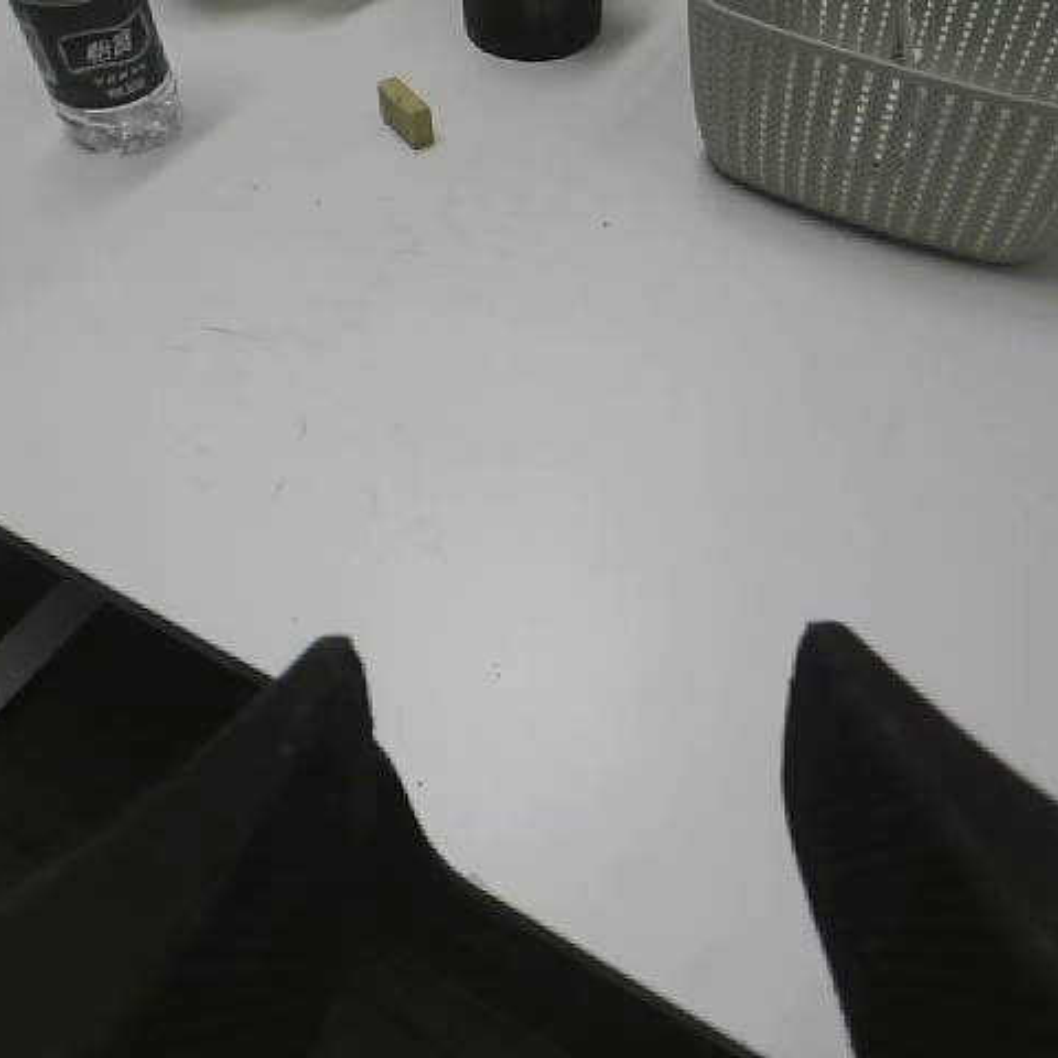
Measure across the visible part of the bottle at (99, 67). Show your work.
Actual span ≈ 5.6 cm
Opposite edges: (47, 86), (162, 46)
Apparent span = √((162 - 47)² + (86 - 46)²) = 122 px
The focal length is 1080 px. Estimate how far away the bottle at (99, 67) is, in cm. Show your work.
Depth = focal length × actual span / apparent span = 1080 × 5.6 / 122 = 49.6 cm
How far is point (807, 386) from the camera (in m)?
0.448
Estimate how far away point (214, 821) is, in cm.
8.2
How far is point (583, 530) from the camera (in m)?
0.405
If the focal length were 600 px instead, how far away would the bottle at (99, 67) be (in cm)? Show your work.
Depth = focal length × actual span / apparent span = 600 × 5.6 / 122 = 27.5 cm
